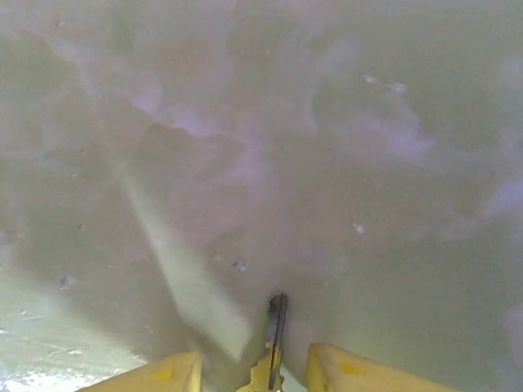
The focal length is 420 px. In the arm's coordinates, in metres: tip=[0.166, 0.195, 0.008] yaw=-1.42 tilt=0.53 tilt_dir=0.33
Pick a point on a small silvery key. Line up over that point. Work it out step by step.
Small silvery key: pixel (268, 378)
Going straight down, the gripper lands at: (255, 368)
Offset right in the picture: about 0.003 m
Offset up in the picture: about -0.001 m
Picture right, in the arm's axes = (cos(yaw), sin(yaw)) = (cos(-1.42), sin(-1.42)) = (0.150, -0.989)
Picture up, in the arm's axes = (-sin(yaw), cos(yaw)) = (0.989, 0.150)
Move = offset right * picture right + offset up * picture up = 0.003 * (0.150, -0.989) + (-0.001) * (0.989, 0.150) = (-0.001, -0.003) m
New position = tip + move = (0.166, 0.195) + (-0.001, -0.003) = (0.165, 0.192) m
Distance to move = sqrt((-0.001)^2 + (-0.003)^2) = 0.003 m
Lined up to begin with (within 0.02 m)? 0.003 < 0.02, so yes
